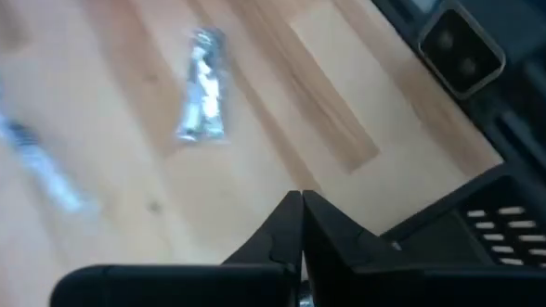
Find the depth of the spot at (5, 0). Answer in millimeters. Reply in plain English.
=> 252mm.
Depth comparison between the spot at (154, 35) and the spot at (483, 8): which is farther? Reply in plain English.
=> The spot at (154, 35) is further.
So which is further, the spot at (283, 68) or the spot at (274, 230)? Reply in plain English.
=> Looks like the spot at (283, 68).
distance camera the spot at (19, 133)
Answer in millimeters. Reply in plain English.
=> Approximately 225mm.
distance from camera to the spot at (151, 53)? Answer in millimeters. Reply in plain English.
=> It's about 219mm away.
